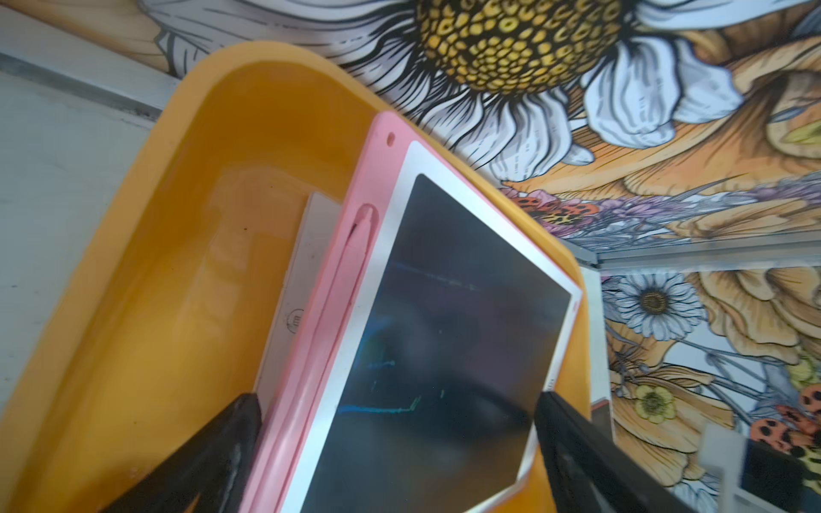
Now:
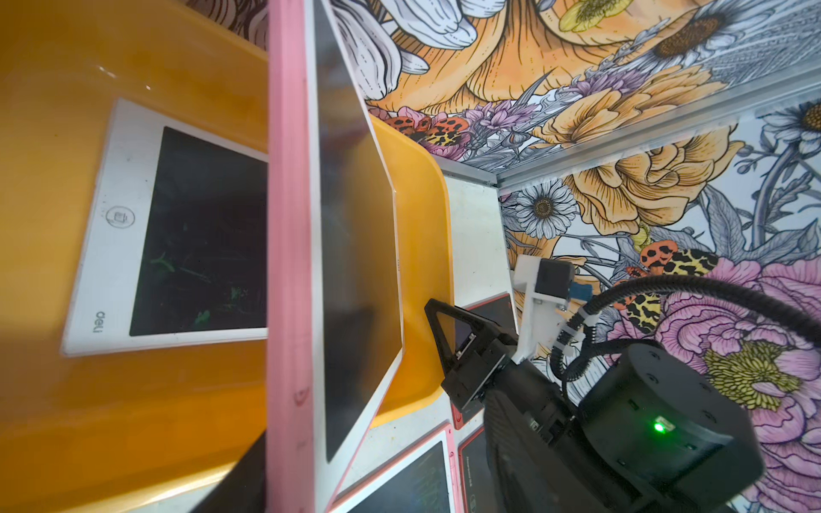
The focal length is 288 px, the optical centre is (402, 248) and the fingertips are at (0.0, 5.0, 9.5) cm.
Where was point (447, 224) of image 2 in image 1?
[586, 342]
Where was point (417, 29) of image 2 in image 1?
[606, 127]
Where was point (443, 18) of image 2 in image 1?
[644, 120]
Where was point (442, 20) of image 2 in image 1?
[642, 122]
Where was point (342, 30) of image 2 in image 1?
[522, 121]
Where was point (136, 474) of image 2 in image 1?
out of view
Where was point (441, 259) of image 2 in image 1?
[579, 389]
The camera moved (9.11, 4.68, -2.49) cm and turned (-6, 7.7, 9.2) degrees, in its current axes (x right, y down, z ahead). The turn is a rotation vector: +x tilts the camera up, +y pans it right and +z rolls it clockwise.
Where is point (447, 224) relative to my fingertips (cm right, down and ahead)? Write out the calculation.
In image 1: (586, 342)
Lens distortion: small
Without the rotation = (586, 342) rotated by (6, -7.7, -9.2) degrees = (541, 280)
Parallax in x = 541 − 447 = 94 px
Pixels from centre = 541 − 402 = 139 px
Depth = (focal length × move right − pixels from centre × move ahead) / parallax = (288 × 9.11 − 139 × (-2.49)) / 94 = (2623.68 − (-346.11)) / 94 = 2969.79 / 94 = 31.6 cm
Right of the camera = (x − centre x) × depth / focal length = (447 − 402) × 31.6 / 288 = 4.9 cm
Down from the camera = (y − centre y) × depth / focal length = (224 − 248) × 31.6 / 288 = -2.6 cm
Offset = (right, down, depth) − fingertips = (4.9, -2.6, 31.6) − (0.0, 5.0, 9.5) = (4.9, -7.6, 22.1) cm
Would closing now pinch that exact spot? no
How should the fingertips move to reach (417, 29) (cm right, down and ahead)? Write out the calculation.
In image 1: (606, 127)
Lens distortion: small
Without the rotation = (606, 127) rotated by (6, -7.7, -9.2) degrees = (539, 73)
Parallax in x = 539 − 417 = 122 px
Pixels from centre = 539 − 402 = 137 px
Depth = (focal length × move right − pixels from centre × move ahead) / parallax = (288 × 9.11 − 137 × (-2.49)) / 122 = (2623.68 − (-341.13)) / 122 = 2964.81 / 122 = 24.3 cm
Right of the camera ≈ 1.3 cm
Down from the camera ≈ -17.3 cm
Offset = (right, down, depth) − fingertips = (1.3, -17.3, 24.3) − (0.0, 5.0, 9.5) = (1.3, -22.3, 14.8) cm
Would closing now pinch that exact spot? no
